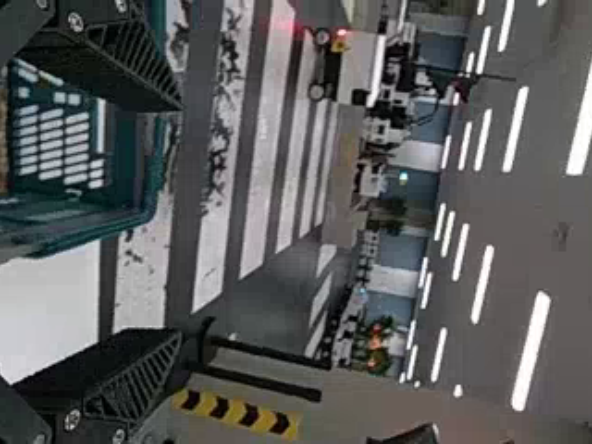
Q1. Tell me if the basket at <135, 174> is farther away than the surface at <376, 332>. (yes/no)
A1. no

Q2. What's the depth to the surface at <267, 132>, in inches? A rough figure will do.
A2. 129

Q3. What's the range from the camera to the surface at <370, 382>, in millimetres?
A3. 2880

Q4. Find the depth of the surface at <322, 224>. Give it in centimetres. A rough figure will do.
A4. 665

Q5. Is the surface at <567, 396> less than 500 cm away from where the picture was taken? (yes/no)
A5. yes

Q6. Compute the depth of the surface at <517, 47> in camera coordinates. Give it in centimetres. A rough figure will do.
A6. 626

